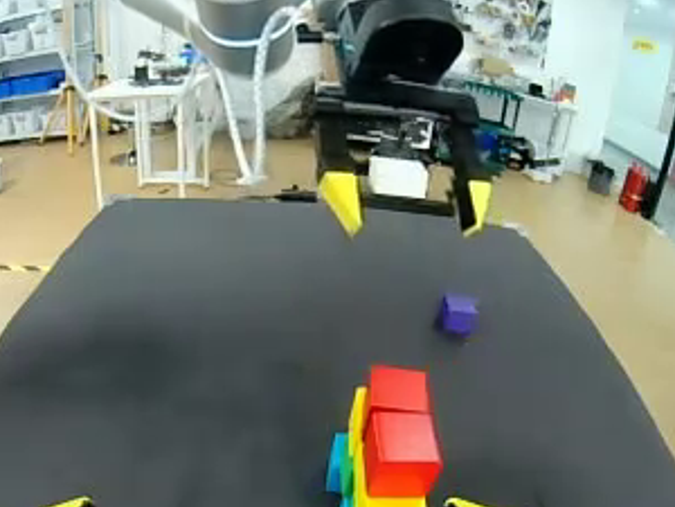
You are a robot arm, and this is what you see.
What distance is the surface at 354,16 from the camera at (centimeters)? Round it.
33 centimeters

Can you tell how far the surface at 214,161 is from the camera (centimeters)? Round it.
345 centimeters

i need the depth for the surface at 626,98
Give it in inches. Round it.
164 inches

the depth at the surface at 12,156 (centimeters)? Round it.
349 centimeters

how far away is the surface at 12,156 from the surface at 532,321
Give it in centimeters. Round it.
439 centimeters

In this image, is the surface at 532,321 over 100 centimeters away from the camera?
no

